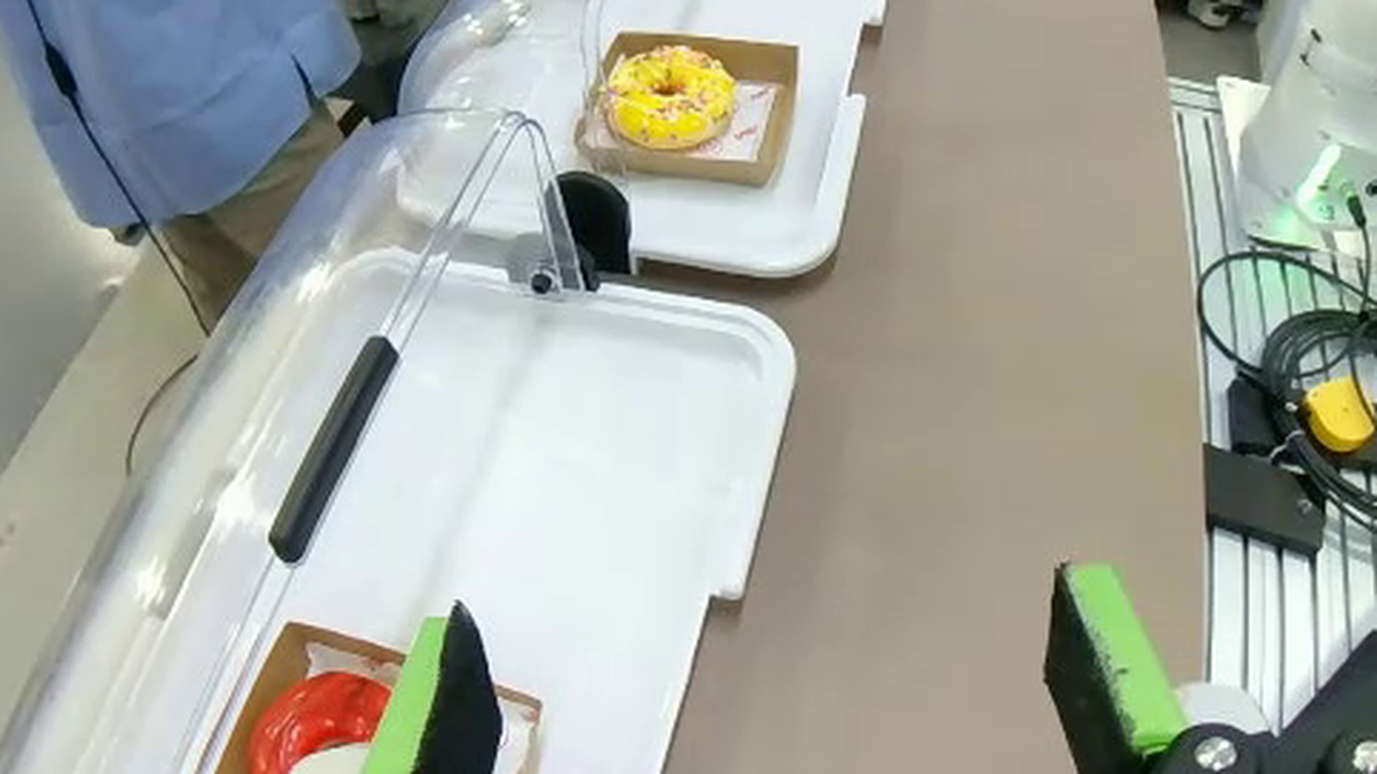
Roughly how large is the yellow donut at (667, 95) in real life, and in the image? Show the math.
Physical size ≈ 9.0 cm
Opposite edges: (607, 98), (732, 98)
Size in the image = 732 − 607 = 125 px
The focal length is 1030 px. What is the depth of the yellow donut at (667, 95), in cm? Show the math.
Depth = focal length × physical size ÷ size in the image = 1030 × 9.0 ÷ 125 = 74.2 cm
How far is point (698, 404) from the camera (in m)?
0.59
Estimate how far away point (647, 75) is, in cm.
73.9
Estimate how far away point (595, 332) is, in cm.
62.5
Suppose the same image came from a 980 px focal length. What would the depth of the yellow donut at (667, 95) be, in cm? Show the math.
Depth = focal length × physical size ÷ size in the image = 980 × 9.0 ÷ 125 = 70.6 cm
